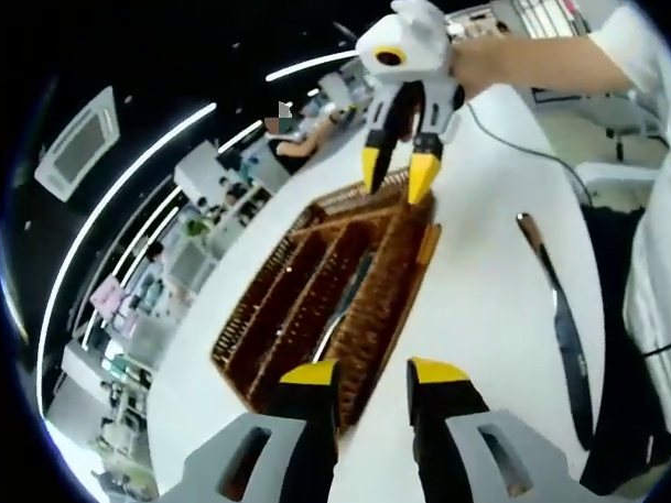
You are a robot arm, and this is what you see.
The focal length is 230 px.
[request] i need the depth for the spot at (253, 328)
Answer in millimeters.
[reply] 282mm or so.
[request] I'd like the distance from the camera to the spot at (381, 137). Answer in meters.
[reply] 0.202m.
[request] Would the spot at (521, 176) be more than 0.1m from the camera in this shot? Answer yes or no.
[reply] Yes.
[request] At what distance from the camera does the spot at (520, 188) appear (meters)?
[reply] Looks like 0.205m.
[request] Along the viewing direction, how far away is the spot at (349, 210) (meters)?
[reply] Close to 0.421m.
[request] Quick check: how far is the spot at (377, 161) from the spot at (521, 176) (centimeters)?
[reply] Best guess: 19.4cm.
